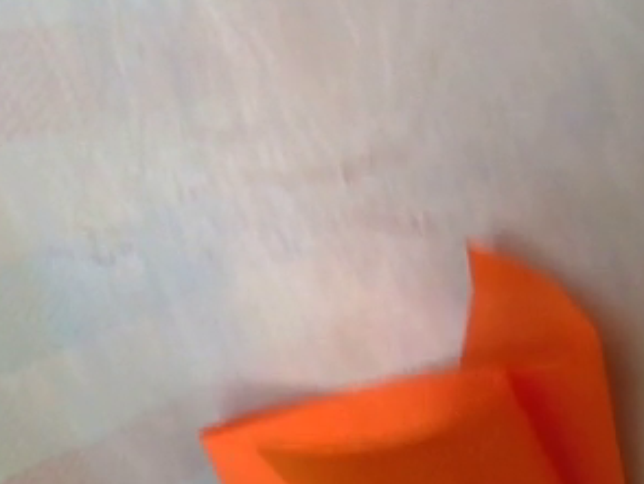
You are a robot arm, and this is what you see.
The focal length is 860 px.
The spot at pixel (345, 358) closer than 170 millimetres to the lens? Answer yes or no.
Yes.
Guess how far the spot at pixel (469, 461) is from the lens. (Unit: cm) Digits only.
8.1
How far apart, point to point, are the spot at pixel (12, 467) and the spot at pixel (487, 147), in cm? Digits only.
21.3
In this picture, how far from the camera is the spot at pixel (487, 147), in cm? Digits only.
6.9
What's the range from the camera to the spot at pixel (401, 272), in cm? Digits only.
8.2
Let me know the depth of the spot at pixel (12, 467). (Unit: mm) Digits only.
244
